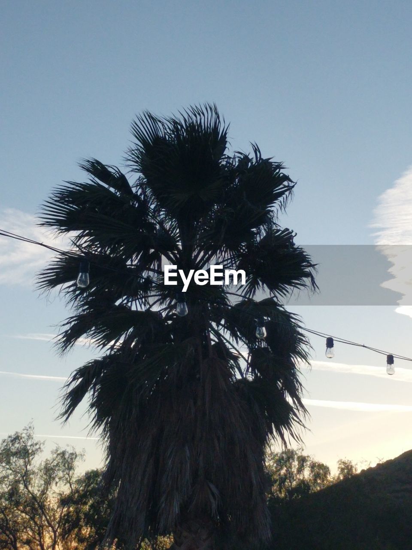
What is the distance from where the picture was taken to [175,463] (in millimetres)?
8883

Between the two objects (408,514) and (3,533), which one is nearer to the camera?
(408,514)

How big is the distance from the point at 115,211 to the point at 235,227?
2.31 m

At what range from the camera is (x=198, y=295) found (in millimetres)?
10219

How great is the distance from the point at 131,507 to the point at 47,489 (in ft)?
65.0

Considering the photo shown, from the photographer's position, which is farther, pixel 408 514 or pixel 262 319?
pixel 408 514

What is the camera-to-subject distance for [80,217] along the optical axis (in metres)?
10.6

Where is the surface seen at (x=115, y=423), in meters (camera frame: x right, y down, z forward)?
(-1.52, 2.49, 9.51)

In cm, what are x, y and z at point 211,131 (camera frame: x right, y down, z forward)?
(10, -269, 1062)

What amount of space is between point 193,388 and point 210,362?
0.54 meters

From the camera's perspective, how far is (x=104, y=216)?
10289mm

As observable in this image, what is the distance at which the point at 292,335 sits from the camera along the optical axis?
36.8 feet

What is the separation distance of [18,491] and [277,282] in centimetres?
2049

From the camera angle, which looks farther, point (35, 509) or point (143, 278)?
point (35, 509)

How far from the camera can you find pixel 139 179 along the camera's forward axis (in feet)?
37.0

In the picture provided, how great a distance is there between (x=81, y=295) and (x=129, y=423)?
8.94ft

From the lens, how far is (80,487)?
26.8 meters

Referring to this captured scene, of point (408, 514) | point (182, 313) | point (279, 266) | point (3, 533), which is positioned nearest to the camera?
point (182, 313)

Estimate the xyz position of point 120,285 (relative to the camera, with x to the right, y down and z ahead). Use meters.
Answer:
(-1.60, 0.21, 10.69)

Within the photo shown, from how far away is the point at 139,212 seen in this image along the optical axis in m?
11.1

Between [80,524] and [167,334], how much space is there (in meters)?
19.2

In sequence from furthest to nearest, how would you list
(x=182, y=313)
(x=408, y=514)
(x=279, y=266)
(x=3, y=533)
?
(x=3, y=533) → (x=408, y=514) → (x=279, y=266) → (x=182, y=313)

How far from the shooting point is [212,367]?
32.1ft
